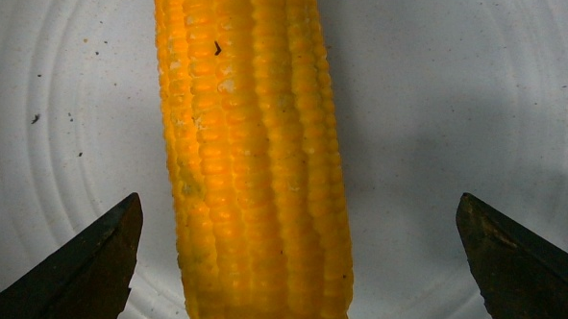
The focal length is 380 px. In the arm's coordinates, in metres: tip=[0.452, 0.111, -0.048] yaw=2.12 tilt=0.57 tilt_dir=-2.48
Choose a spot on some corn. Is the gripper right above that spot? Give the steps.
Corn: pixel (265, 258)
Going straight down, the gripper lands at: (290, 202)
Offset right in the picture: about -0.007 m
Offset up in the picture: about -0.011 m
Picture right, in the arm's axes = (cos(yaw), sin(yaw)) = (cos(2.12), sin(2.12)) = (-0.522, 0.853)
Picture up, in the arm's axes = (-sin(yaw), cos(yaw)) = (-0.853, -0.522)
Move = offset right * picture right + offset up * picture up = -0.007 * (-0.522, 0.853) + (-0.011) * (-0.853, -0.522) = (0.013, 0.000) m
New position = tip + move = (0.452, 0.111) + (0.013, 0.000) = (0.465, 0.111) m
Distance to move = sqrt(0.013^2 + 0.000^2) = 0.013 m
Lined up (within 0.02 m)? 0.013 < 0.02, so yes
